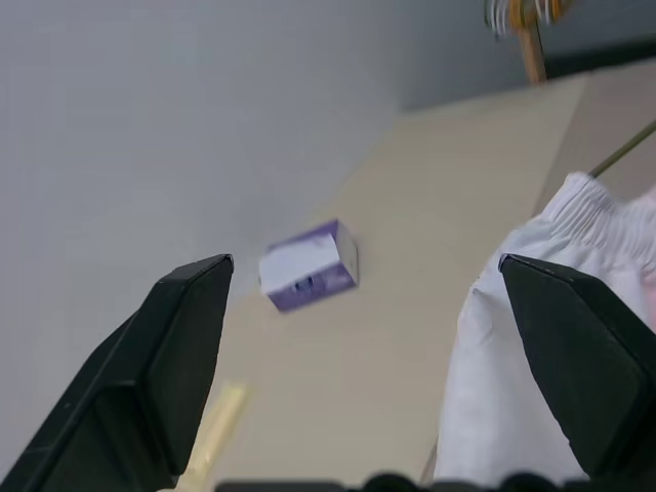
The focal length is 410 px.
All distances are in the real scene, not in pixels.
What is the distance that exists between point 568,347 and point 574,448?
19 mm

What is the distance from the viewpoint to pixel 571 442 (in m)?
0.08

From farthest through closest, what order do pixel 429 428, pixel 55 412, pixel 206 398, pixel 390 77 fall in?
pixel 390 77, pixel 429 428, pixel 206 398, pixel 55 412

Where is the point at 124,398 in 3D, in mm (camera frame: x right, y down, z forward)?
(-30, 22, 59)

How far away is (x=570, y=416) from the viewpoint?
76 millimetres

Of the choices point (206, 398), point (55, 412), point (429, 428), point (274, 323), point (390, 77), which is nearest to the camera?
point (55, 412)

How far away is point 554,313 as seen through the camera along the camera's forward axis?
0.267 feet

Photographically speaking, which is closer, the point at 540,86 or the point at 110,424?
the point at 110,424

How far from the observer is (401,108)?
92.6 cm

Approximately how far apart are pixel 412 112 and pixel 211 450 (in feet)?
2.51

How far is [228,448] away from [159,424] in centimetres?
40.7

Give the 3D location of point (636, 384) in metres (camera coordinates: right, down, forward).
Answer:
(0.047, 0.021, 0.060)

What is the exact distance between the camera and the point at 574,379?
0.07 meters

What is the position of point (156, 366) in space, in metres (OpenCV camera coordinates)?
(-0.026, 0.018, 0.062)

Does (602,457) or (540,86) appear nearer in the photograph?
(602,457)

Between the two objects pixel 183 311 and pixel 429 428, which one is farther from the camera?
pixel 429 428

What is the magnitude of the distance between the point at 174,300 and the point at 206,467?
0.42m

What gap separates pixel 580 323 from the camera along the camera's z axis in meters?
0.07

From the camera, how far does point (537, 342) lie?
8.8cm

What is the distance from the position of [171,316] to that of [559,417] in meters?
0.08

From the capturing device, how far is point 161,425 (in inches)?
2.50

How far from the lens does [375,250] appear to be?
22.30 inches

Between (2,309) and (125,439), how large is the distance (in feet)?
1.56
